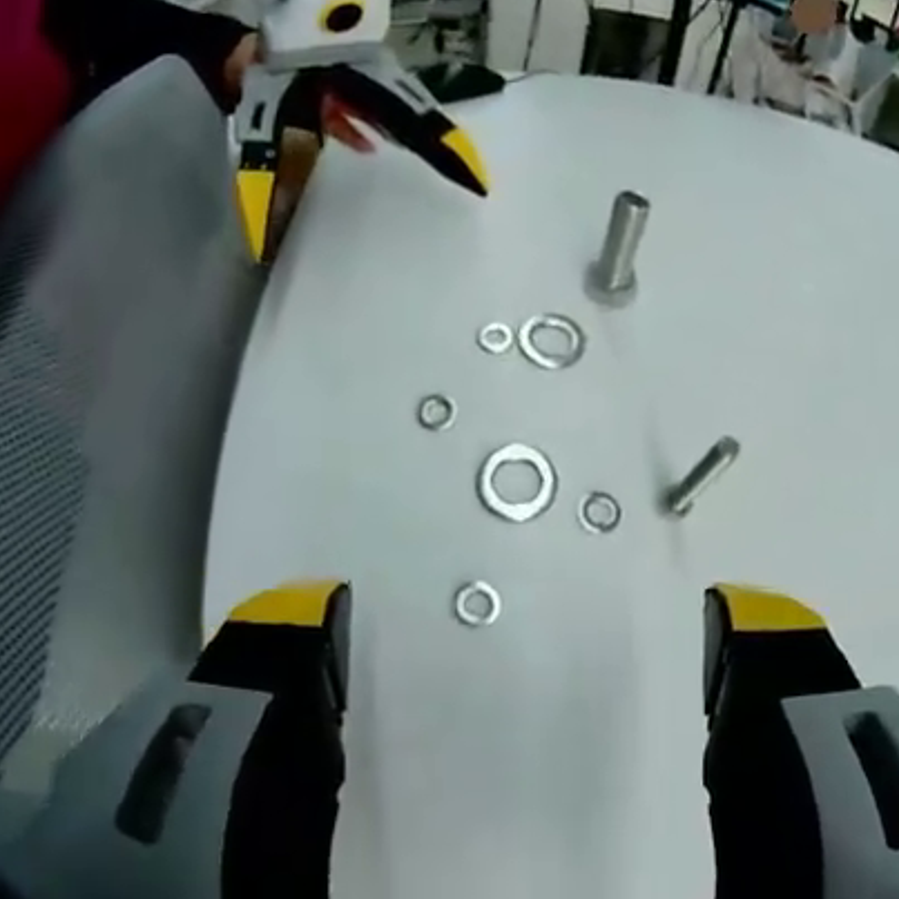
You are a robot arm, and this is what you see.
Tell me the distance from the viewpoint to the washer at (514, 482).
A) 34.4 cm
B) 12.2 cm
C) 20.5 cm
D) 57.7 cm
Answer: C)
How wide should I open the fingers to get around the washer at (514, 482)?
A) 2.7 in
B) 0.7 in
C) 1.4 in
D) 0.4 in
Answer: C)
